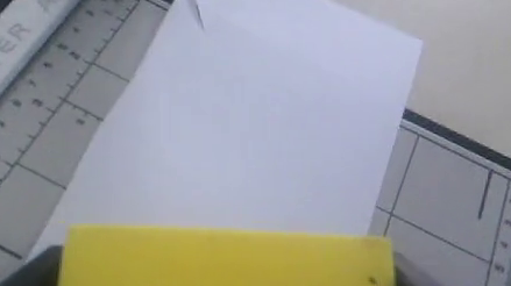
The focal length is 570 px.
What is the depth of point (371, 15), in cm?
31.5
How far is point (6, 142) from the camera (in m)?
0.21
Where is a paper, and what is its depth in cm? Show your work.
Pixel: (254, 121)
Edge pixels: (121, 99), (372, 212)
Size in pixels = sqrt((372 - 121)**2 + (212 - 99)**2) = 275 px
Real size ~ 10.8 cm
Depth = focal length * real size / size in pixels = 570 * 10.8 / 275 = 22.4 cm
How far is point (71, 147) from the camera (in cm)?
21.3
